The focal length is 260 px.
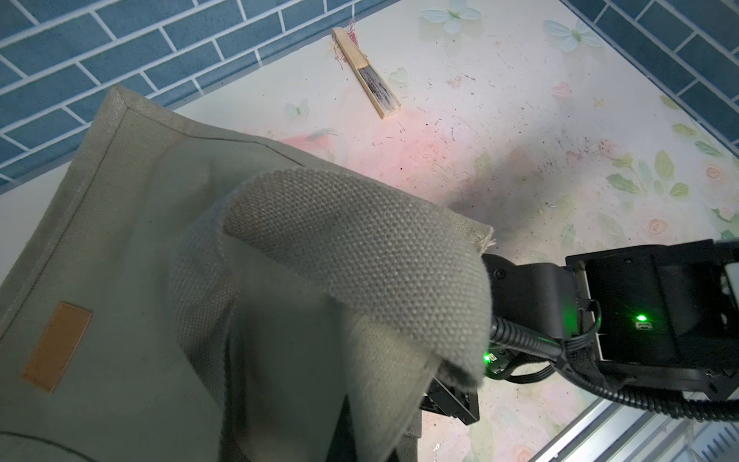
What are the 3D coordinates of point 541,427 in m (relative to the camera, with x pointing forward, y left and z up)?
(0.333, -0.233, -0.217)

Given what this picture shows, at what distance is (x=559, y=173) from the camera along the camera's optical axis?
0.430 meters

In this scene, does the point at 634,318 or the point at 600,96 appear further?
the point at 600,96

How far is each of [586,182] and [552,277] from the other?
39.6 cm

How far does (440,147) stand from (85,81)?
544 millimetres

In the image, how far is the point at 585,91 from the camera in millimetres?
478

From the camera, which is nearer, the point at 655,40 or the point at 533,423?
the point at 533,423

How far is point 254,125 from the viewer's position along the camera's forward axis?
0.443 metres

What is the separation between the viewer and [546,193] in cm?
41.9

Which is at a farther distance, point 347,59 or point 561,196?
point 347,59

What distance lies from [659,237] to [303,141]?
0.582m

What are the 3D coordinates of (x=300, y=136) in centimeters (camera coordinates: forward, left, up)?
(43.9, 10.4, 17.4)

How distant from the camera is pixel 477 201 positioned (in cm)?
41.2

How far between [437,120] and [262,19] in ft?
1.123

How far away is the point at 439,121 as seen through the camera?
45.1 cm

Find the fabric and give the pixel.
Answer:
(360, 256)

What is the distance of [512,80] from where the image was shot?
18.92 inches

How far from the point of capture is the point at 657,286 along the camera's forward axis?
15.5 cm
